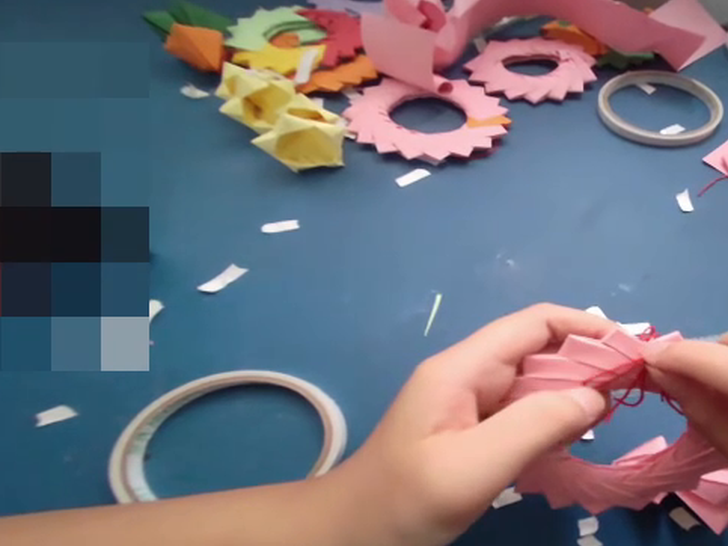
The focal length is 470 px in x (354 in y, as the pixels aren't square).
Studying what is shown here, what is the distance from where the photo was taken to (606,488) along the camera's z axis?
144mm

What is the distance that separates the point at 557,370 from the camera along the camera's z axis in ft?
0.459

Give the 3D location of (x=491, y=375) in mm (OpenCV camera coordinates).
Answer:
(35, 41, 140)

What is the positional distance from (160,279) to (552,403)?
253mm

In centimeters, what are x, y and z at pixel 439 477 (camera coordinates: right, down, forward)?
(1.5, 6.6, 11.1)

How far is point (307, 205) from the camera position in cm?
32.5

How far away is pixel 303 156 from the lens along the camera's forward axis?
336 mm

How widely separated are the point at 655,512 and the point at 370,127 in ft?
1.086

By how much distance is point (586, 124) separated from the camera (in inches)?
12.43

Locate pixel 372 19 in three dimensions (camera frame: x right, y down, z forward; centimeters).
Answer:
(1.2, -19.9, 34.1)

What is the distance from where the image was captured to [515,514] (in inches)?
7.30

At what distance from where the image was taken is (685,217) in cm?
25.2

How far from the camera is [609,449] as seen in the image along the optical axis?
0.627ft

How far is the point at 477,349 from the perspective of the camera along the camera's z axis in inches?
5.63
